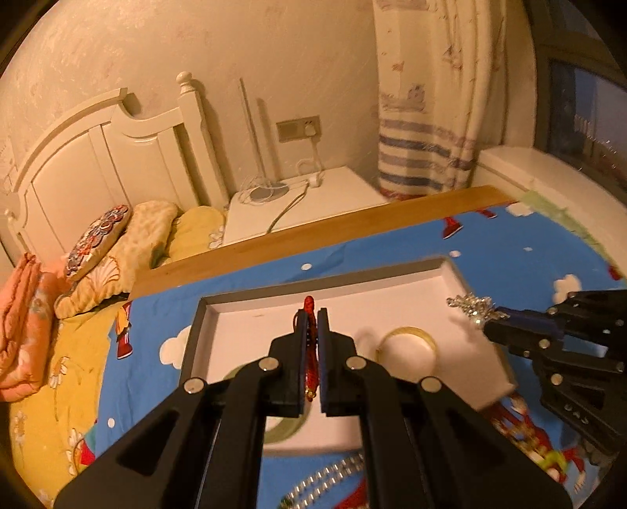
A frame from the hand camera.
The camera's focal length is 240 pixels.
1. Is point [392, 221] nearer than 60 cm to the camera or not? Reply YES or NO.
YES
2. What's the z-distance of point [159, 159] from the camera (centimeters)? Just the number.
76.0
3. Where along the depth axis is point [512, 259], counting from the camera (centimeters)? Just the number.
26.2
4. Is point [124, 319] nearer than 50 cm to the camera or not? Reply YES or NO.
YES
